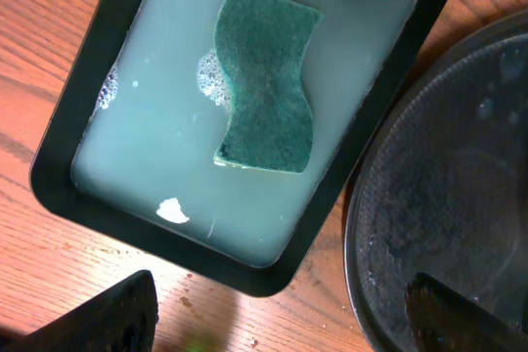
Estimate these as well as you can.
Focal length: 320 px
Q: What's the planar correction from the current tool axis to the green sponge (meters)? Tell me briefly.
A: That's 0.011 m left and 0.068 m up.
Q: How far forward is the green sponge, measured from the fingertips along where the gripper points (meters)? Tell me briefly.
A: 0.166 m from the fingertips.
